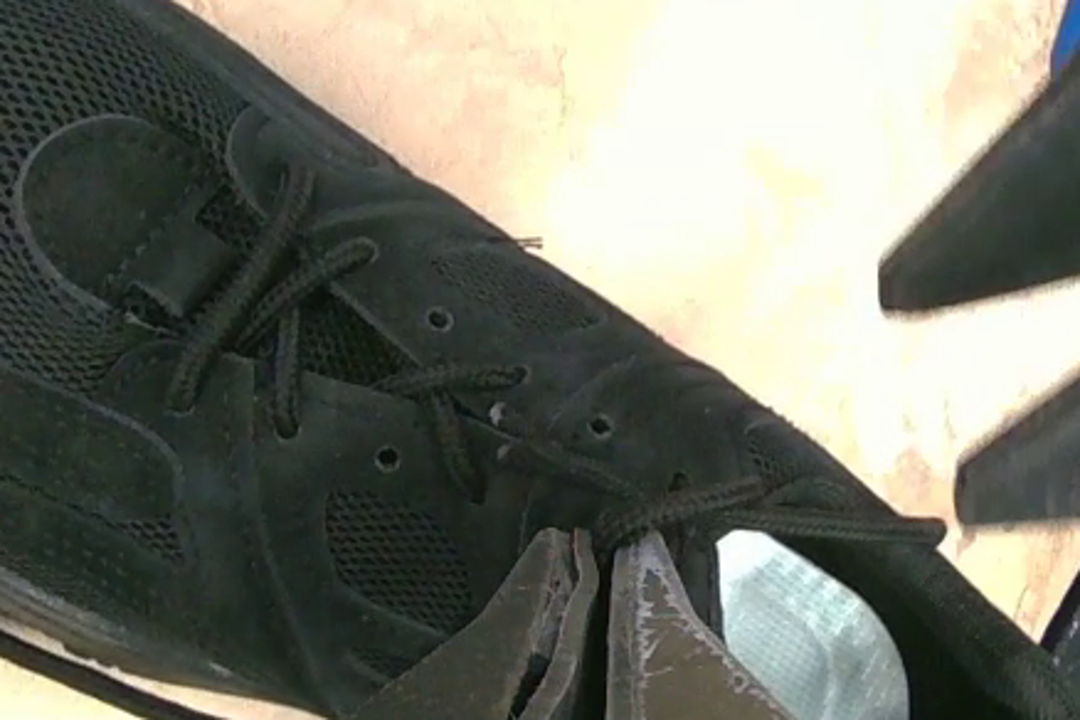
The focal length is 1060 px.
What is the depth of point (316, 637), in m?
0.168
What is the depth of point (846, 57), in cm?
33.5
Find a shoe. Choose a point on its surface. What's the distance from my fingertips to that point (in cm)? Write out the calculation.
Where the fingertips would meet: at (606, 555), depth ≈ 14.8 cm
Shoe: at (198, 400), depth ≈ 15.4 cm
Forward = object depth − fingertip depth = 15.4 − 14.8 = 0.6 cm
Right of the fingertips ≈ -6.0 cm
Down from the fingertips ≈ -2.1 cm
Total distance = √(forward² + right² + down²) = √(0.6² + (-6.0)² + (-2.1)²) = 6.4 cm
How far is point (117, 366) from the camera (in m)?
0.151
